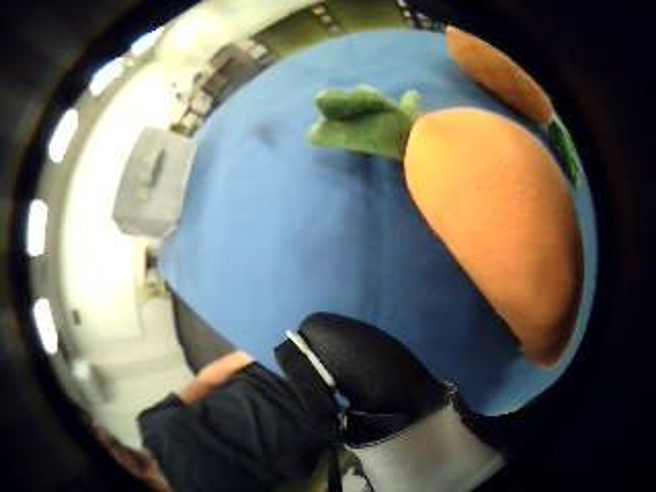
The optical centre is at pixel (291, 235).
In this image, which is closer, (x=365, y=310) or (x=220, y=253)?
(x=365, y=310)

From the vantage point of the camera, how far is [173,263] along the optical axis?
30.9 centimetres

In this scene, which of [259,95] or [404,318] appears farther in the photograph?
[259,95]

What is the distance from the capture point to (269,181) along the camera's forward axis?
0.142 metres

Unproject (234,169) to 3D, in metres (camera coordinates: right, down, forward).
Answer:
(-0.072, -0.085, 0.186)

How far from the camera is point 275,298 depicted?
0.395 ft

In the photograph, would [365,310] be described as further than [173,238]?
No

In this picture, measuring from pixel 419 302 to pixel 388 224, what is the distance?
0.046 metres

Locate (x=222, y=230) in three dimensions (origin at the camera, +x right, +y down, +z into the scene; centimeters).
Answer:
(-8.3, -0.6, 18.2)

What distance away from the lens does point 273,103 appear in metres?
0.163

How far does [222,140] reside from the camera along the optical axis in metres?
0.231

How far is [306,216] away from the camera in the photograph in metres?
0.114

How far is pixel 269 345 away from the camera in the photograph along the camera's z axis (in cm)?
11.8

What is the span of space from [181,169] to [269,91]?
0.262 meters

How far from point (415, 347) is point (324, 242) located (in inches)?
3.32

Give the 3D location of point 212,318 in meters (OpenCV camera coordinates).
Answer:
(-0.103, 0.108, 0.178)

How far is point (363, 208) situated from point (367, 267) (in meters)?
0.035

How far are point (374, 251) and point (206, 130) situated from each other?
436 mm

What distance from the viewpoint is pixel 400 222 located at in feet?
0.252

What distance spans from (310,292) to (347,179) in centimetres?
8.0

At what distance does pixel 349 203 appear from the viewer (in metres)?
0.096

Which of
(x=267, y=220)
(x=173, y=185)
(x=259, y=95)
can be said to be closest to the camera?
(x=267, y=220)

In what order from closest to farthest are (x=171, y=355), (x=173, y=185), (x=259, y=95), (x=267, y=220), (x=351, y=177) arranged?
(x=351, y=177) < (x=267, y=220) < (x=259, y=95) < (x=173, y=185) < (x=171, y=355)
